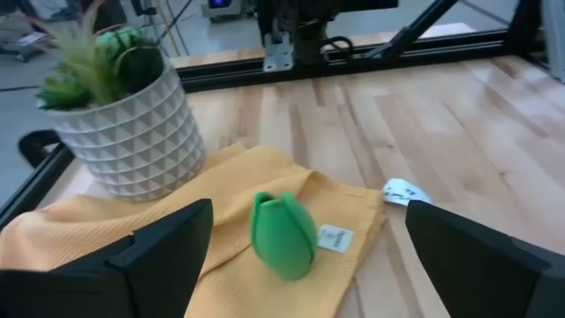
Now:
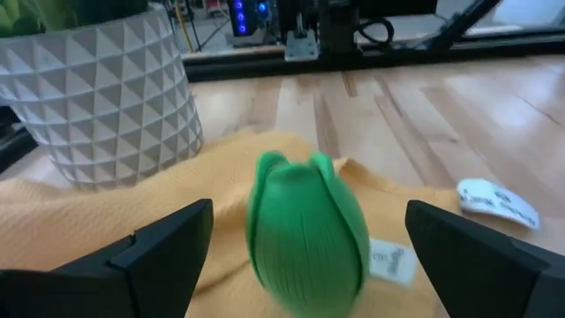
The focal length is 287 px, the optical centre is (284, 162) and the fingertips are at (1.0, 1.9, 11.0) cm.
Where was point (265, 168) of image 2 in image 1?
[258, 201]
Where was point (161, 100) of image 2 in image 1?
[177, 134]
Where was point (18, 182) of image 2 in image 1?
[81, 200]
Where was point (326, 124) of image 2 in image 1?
[298, 134]
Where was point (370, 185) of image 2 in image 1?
[327, 187]
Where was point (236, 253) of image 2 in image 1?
[242, 240]
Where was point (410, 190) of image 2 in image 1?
[353, 191]
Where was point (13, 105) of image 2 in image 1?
[76, 149]
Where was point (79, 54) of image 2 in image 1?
[124, 116]
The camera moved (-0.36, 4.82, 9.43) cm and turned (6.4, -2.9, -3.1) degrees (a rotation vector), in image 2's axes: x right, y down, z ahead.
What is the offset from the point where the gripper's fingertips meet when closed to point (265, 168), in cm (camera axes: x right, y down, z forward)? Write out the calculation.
In image 1: (258, 201)
Lens distortion: small
With the camera's turn undone = (258, 201) rotated by (-6.4, 2.9, 3.1) degrees = (269, 233)
Parallax in y = 233 - 168 = 65 px
Pixels from centre = 233 - 162 = 71 px
Depth = (focal length * move down - pixels from centre * move ahead) / parallax = (287 * 4.82 - 71 * 9.43) / 65 = (1383.34 - 669.53) / 65 = 713.81 / 65 = 11.0 cm
Right of the camera = (x - centre x) * depth / focal length = (265 - 284) * 11.0 / 287 = -0.7 cm
Down from the camera = (y - centre y) * depth / focal length = (168 - 162) * 11.0 / 287 = 0.2 cm
Offset = (right, down, depth) - fingertips = (-0.7, 0.2, 11.0) - (1.0, 1.9, 11.0) = (-1.7, -1.7, 0.0) cm
Between the fingers? maybe
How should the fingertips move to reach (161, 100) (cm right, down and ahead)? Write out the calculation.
In image 1: (177, 134)
Lens distortion: small
With the camera's turn undone = (177, 134) rotated by (-6.4, 2.9, 3.1) degrees = (195, 161)
Parallax in y = 161 - 100 = 61 px
Pixels from centre = 161 - 162 = -1 px
Depth = (focal length * move down - pixels from centre * move ahead) / parallax = (287 * 4.82 - (-1) * 9.43) / 61 = (1383.34 - (-9.43)) / 61 = 1392.77 / 61 = 22.8 cm
Right of the camera = (x - centre x) * depth / focal length = (161 - 284) * 22.8 / 287 = -9.8 cm
Down from the camera = (y - centre y) * depth / focal length = (100 - 162) * 22.8 / 287 = -4.9 cm
Offset = (right, down, depth) - fingertips = (-9.8, -4.9, 22.8) - (1.0, 1.9, 11.0) = (-10.8, -6.8, 11.8) cm
Between the fingers? no
